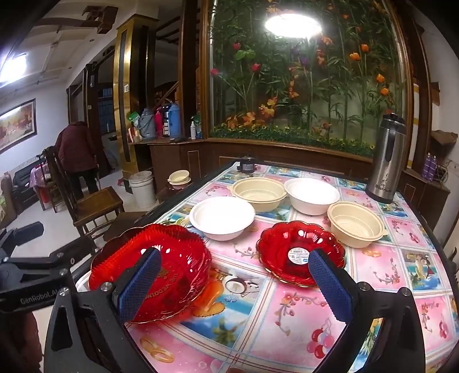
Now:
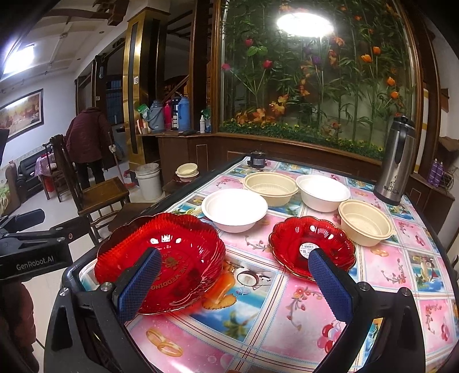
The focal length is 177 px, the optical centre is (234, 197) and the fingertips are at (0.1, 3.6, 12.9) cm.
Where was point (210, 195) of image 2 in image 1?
[199, 204]
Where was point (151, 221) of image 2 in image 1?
[142, 232]
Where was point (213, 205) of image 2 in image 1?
[201, 213]
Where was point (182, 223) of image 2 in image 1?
[171, 233]
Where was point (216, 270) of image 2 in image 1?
[203, 278]
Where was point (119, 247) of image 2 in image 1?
[111, 258]
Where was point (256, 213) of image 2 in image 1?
[243, 221]
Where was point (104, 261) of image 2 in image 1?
[98, 273]
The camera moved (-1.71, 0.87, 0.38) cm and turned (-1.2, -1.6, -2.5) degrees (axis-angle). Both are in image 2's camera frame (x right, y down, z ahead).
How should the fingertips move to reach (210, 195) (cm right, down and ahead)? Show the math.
Match in image 1: (199, 204)
Lens distortion: small
Without the rotation = (199, 204) rotated by (1.2, 1.6, 2.5) degrees = (204, 199)
Shift in x = 204 − 210 = -6 px, too small to triangulate
Estimated depth ≈ 38.5 cm
Right of the camera = (x − centre x) × depth / focal length = (210 − 234) × 38.5 / 177 = -5.2 cm
Down from the camera = (y − centre y) × depth / focal length = (195 − 197) × 38.5 / 177 = -0.4 cm
From the fingertips = (right, down, depth) − fingertips = (-5.2, -0.4, 38.5) − (0.1, 3.6, 12.9) = (-5.3, -4.0, 25.6) cm
If I closed now, would that point be between the fingertips? no
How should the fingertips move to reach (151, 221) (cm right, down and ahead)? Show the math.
Match in image 1: (142, 232)
Lens distortion: too large to triangulate
Estimated depth ≈ 32.4 cm
Right of the camera ≈ -16.4 cm
Down from the camera ≈ 4.7 cm
From the fingertips = (right, down, depth) − fingertips = (-16.4, 4.7, 32.4) − (0.1, 3.6, 12.9) = (-16.5, 1.1, 19.5) cm
If I closed now, would that point be between the fingertips? no
